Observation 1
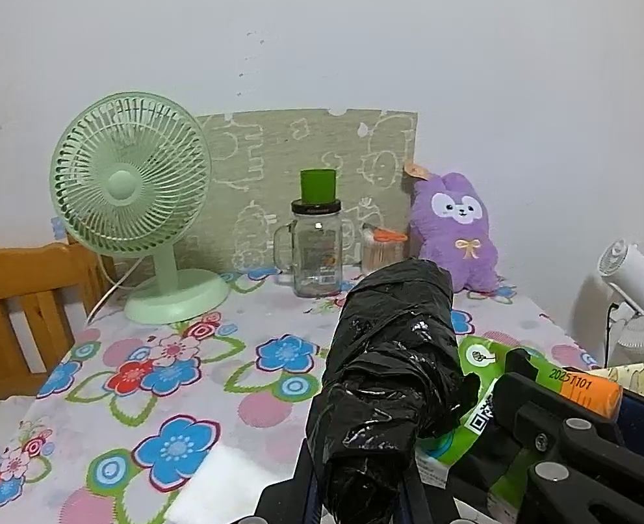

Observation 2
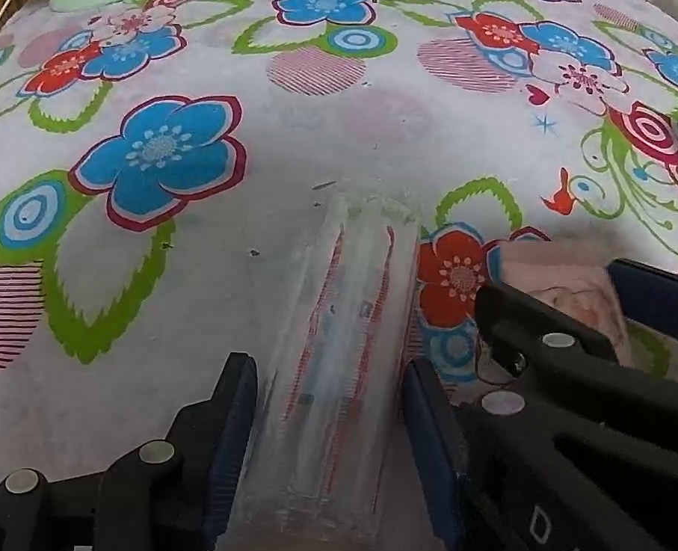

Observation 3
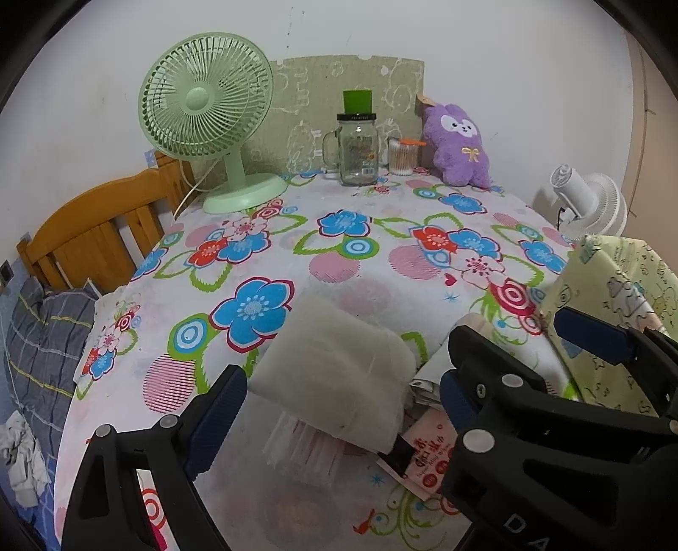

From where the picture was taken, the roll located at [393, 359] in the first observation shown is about 0.104 meters away.
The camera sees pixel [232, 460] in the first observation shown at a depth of 0.229 meters.
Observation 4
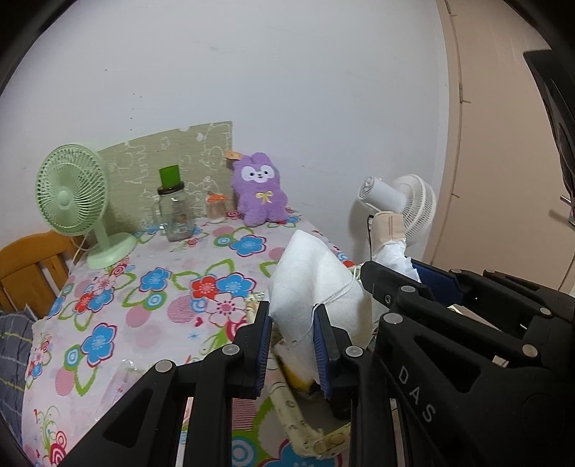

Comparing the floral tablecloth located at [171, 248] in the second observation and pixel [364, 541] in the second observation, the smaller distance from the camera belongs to pixel [364, 541] in the second observation.
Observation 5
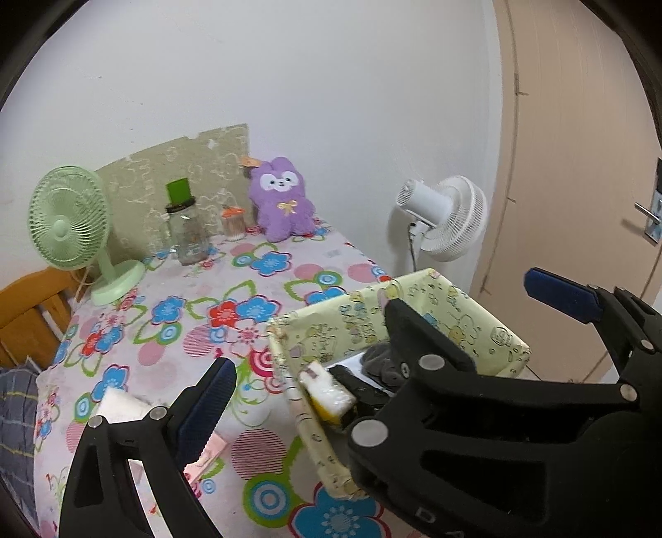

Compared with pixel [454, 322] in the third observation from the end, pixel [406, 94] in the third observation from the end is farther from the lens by 0.244 meters.
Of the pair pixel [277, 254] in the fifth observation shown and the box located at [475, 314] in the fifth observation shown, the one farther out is pixel [277, 254] in the fifth observation shown.
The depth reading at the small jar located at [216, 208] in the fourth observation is 0.585 meters.
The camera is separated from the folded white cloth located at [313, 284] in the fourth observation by 0.128 meters.
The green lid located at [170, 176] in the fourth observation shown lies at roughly 0.452 meters from the camera.
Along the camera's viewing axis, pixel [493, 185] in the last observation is 0.967 meters out.
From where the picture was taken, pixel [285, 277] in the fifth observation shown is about 0.454 meters away.
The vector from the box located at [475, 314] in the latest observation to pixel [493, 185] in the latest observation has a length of 1.097 meters.
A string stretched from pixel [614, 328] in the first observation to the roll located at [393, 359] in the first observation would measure 0.835 meters.
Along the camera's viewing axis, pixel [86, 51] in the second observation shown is 0.266 meters out.
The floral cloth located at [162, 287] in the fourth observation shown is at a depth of 0.369 meters.
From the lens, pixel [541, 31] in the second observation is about 0.275 meters away.
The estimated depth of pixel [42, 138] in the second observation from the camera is 0.205 meters.
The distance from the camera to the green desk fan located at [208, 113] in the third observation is 0.266 meters.
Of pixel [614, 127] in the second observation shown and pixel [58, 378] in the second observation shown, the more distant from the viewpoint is pixel [614, 127] in the second observation shown.
